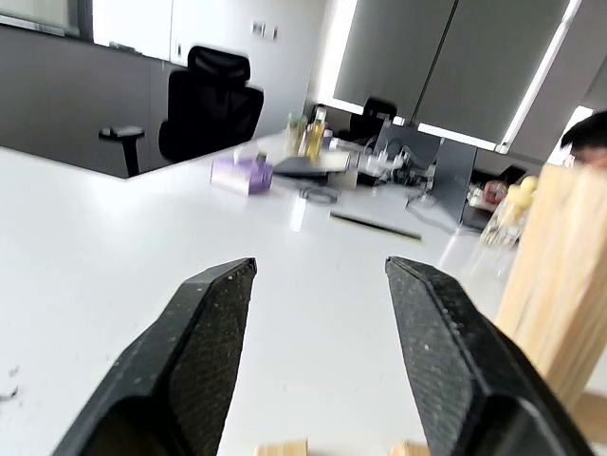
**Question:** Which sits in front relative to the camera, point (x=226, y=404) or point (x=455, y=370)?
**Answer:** point (x=455, y=370)

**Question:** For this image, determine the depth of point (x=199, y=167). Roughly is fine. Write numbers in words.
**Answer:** seventy-three centimetres

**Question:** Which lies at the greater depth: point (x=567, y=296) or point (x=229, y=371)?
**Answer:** point (x=567, y=296)

